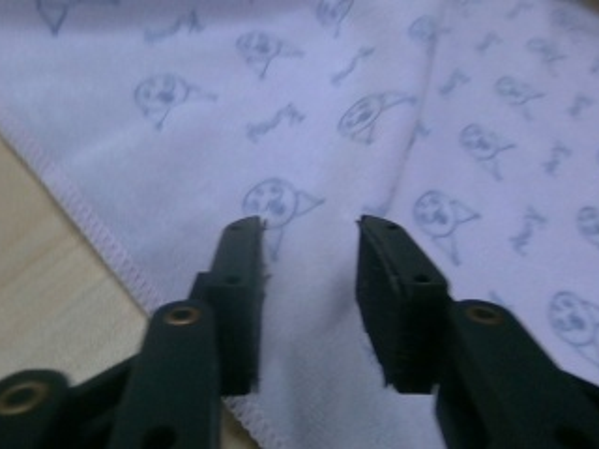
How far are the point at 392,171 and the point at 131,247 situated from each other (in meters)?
0.10

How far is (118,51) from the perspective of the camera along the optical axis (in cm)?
14.3

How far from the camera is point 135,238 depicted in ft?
0.33

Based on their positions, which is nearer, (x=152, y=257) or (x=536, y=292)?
(x=152, y=257)

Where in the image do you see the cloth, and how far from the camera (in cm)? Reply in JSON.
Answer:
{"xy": [324, 113], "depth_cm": 16.9}

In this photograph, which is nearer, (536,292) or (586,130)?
(536,292)

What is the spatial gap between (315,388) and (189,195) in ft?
0.21

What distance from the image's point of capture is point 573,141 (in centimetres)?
23.4

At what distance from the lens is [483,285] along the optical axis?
6.22 inches

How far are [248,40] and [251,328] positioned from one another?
0.14m

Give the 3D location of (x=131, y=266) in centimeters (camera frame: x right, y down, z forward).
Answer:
(-4.0, 1.0, 9.5)

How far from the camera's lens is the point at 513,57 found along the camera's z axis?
25.8 cm

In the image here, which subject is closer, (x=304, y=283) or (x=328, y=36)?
(x=304, y=283)

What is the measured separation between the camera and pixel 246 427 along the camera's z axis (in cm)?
8.9

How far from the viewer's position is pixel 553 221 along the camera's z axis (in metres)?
0.19

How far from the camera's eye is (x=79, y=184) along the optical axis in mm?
103

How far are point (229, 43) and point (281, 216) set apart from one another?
87 millimetres

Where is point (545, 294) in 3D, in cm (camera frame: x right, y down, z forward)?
(9.9, 2.8, 17.0)
